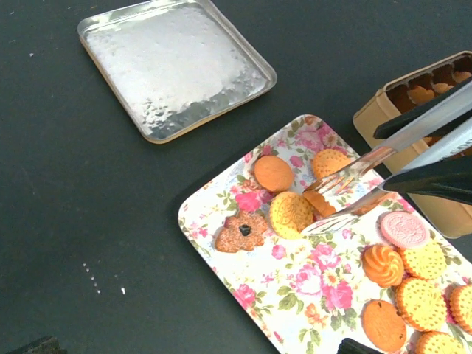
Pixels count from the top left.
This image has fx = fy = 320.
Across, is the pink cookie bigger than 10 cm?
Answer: No.
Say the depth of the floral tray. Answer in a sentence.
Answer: The floral tray sits 30.1 cm from the camera.
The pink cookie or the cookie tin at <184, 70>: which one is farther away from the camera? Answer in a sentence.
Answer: Comparing how far the pink cookie and the cookie tin at <184, 70> are from the camera, the farther is the cookie tin.
